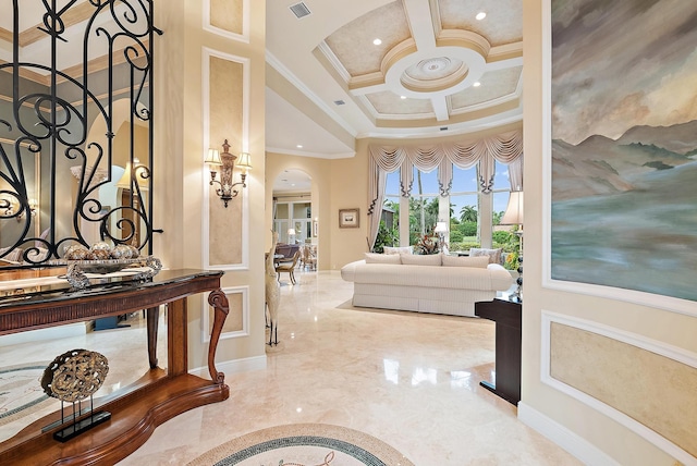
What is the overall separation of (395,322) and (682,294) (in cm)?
333

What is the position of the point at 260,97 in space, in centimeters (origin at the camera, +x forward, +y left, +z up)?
(295, 80, 124)

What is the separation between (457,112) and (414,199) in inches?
102

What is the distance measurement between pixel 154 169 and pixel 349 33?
361cm

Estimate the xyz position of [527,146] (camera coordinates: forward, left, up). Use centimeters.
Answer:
(208, -115, 56)

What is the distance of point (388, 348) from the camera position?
11.2 feet

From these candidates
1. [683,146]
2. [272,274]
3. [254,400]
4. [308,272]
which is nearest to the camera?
[683,146]

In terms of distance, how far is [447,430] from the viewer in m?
2.01

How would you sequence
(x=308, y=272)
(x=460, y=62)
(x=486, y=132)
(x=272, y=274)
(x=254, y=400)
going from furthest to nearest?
(x=308, y=272) → (x=486, y=132) → (x=460, y=62) → (x=272, y=274) → (x=254, y=400)

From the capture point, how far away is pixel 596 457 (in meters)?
1.65

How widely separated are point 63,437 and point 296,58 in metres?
5.15

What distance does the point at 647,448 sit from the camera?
144cm

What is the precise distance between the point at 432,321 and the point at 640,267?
318 cm

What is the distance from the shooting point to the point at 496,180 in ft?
27.4

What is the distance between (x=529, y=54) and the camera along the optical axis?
2076 mm

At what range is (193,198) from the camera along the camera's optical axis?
2660 millimetres

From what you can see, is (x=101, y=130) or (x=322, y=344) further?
(x=101, y=130)

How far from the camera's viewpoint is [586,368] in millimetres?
1726

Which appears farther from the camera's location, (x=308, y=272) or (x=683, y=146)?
(x=308, y=272)

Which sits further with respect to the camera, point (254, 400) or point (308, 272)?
point (308, 272)

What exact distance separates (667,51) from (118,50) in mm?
4907

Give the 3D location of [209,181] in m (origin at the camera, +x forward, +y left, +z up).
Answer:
(2.72, 1.17, 0.44)

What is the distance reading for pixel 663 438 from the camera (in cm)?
138
